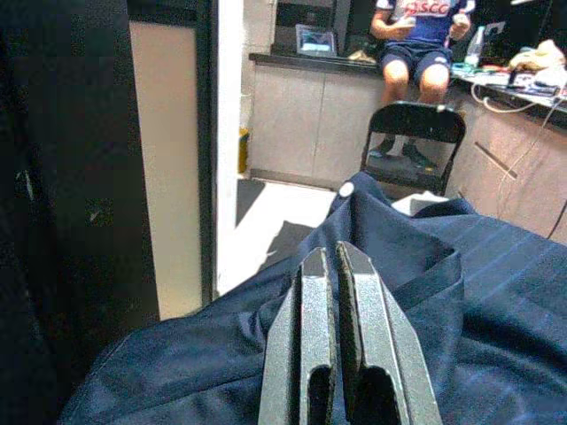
Depth estimate for the point at [229, 141], please.
Approximately 106.1 cm.
Say the depth of the point at [222, 105].
Approximately 97.9 cm.
How far is the point at [530, 185] from the point at [222, 105]?
Approximately 93.2 cm.
